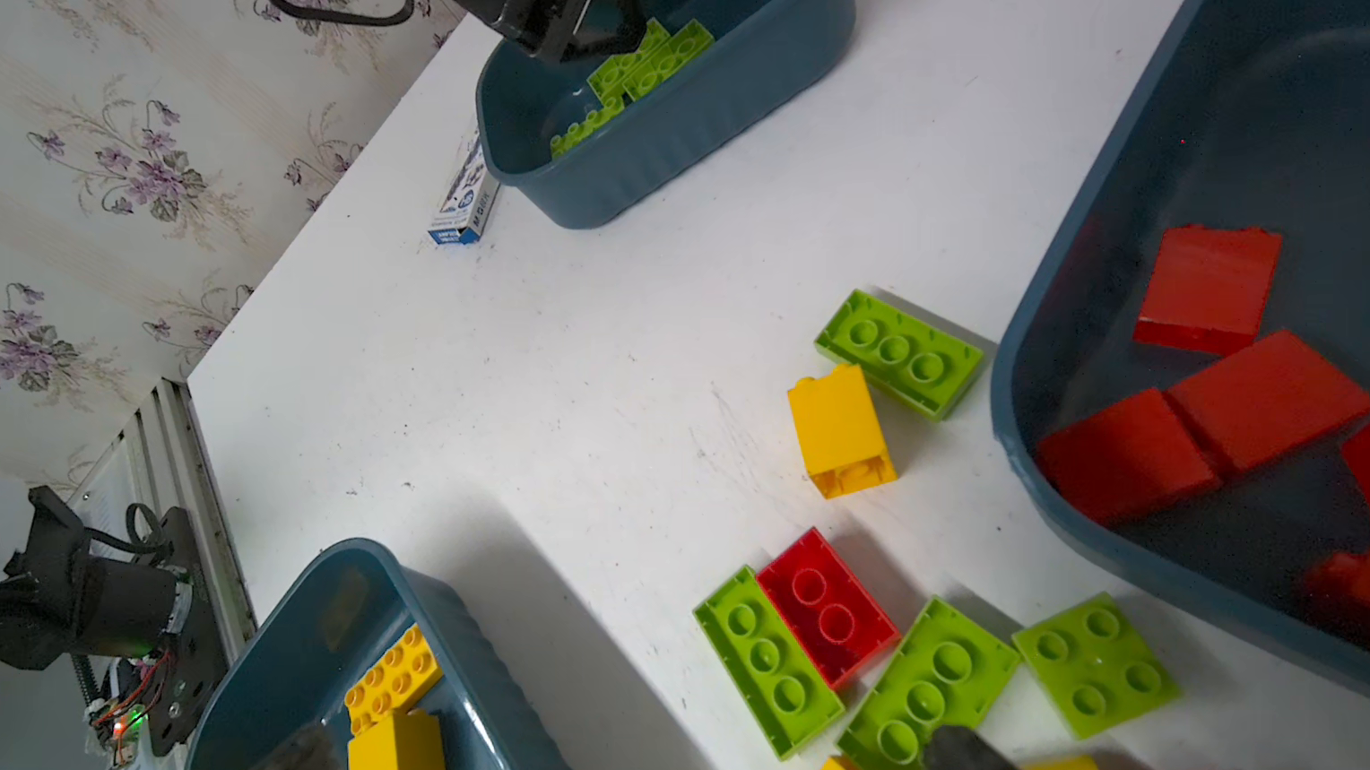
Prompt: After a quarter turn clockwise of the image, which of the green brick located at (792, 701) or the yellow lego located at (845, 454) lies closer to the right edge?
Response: the yellow lego

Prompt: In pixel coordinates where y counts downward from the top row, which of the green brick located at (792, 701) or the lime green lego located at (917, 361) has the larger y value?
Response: the green brick

